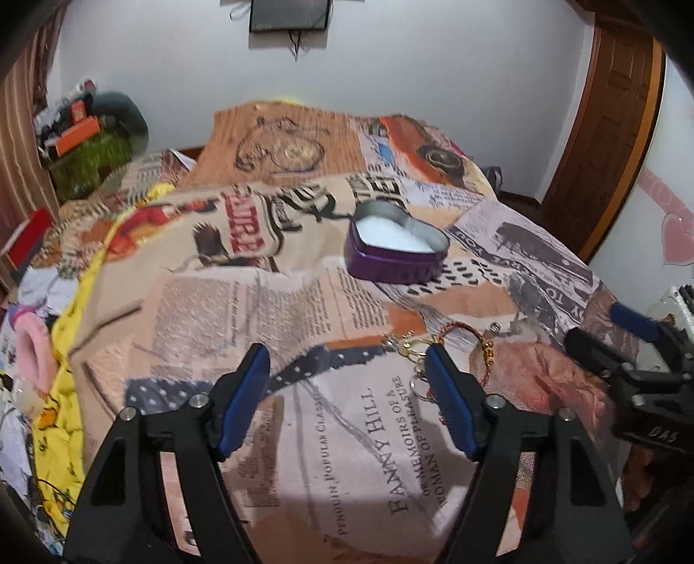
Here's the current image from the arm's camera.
Point to the bedspread.

(304, 434)

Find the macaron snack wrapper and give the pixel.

Not visible

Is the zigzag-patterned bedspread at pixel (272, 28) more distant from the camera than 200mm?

Can't see any zigzag-patterned bedspread

